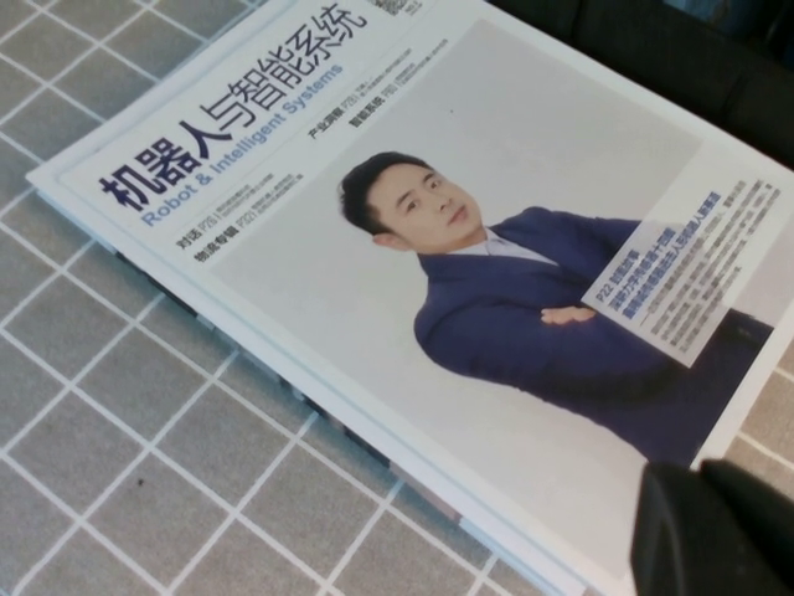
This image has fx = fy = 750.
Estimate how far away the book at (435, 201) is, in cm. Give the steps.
True span ≈ 30.5 cm
Edge pixels: (222, 36), (735, 434)
Apparent span = √((735 − 222)² + (434 − 36)²) = 649 px
Depth = focal length × true span ÷ apparent span = 750 × 30.5 ÷ 649 = 35.2 cm
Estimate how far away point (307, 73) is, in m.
0.377
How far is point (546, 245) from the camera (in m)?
0.335
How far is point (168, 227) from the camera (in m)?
0.333
